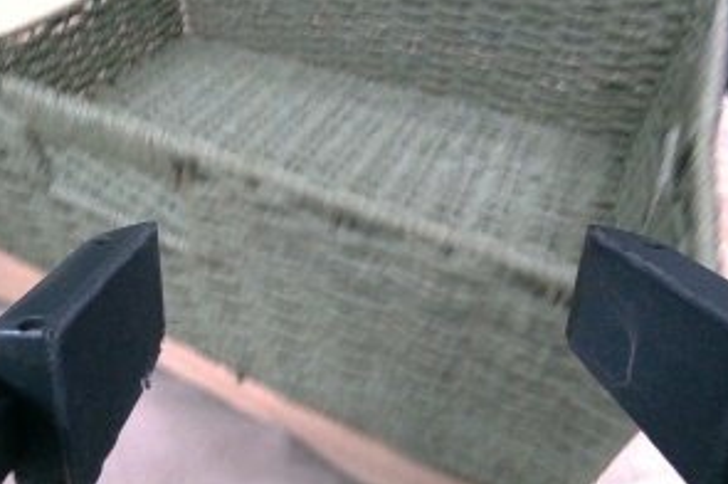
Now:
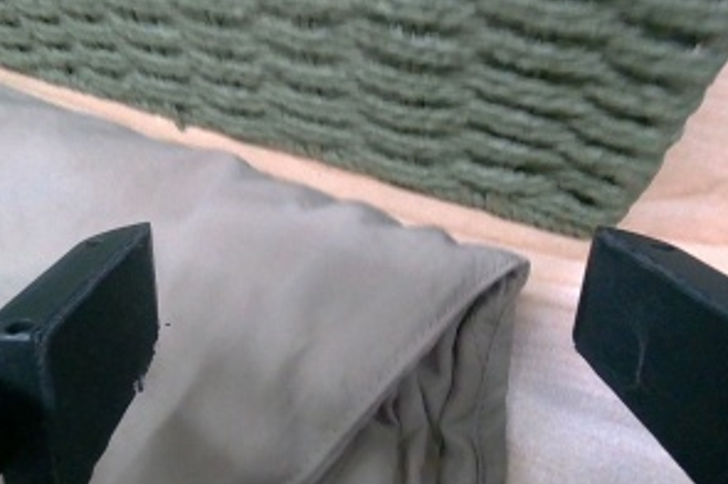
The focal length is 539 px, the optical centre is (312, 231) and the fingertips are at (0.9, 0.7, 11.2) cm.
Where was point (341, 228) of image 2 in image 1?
out of view
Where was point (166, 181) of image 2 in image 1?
[234, 449]
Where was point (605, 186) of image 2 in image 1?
out of view
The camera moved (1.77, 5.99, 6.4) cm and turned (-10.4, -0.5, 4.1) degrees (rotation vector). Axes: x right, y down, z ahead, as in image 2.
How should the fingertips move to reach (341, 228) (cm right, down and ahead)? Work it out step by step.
Same point in image 1: out of view, so can't triangulate
Estimated depth ~ 11.8 cm
Right of the camera = (x - centre x) * depth / focal length = (341 - 312) * 11.8 / 539 = 0.6 cm
Down from the camera = (y - centre y) * depth / focal length = (228 - 231) * 11.8 / 539 = -0.1 cm
Offset = (right, down, depth) - fingertips = (0.6, -0.1, 11.8) - (0.9, 0.7, 11.2) = (-0.3, -0.8, 0.6) cm
Would the fingertips close on that exact spot? maybe
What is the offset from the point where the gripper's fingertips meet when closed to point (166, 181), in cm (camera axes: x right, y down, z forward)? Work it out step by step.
Same point in image 1: (234, 449)
Lens distortion: small
Without the rotation = (234, 449) rotated by (10.4, 0.5, -4.1) degrees = (254, 346)
Parallax in y = 346 - 181 = 165 px
Pixels from centre = 346 - 231 = 115 px
Depth = (focal length * move down - pixels from centre * move ahead) / parallax = (539 * 5.99 - 115 * 6.4) / 165 = (3228.61 - 736) / 165 = 2492.61 / 165 = 15.1 cm
Right of the camera = (x - centre x) * depth / focal length = (166 - 312) * 15.1 / 539 = -4.1 cm
Down from the camera = (y - centre y) * depth / focal length = (181 - 231) * 15.1 / 539 = -1.4 cm
Offset = (right, down, depth) - fingertips = (-4.1, -1.4, 15.1) - (0.9, 0.7, 11.2) = (-5.0, -2.1, 3.9) cm
Would the fingertips close on that exact spot? no
